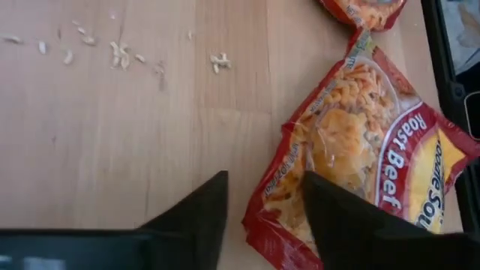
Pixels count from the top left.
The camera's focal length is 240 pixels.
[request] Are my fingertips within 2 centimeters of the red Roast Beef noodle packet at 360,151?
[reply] no
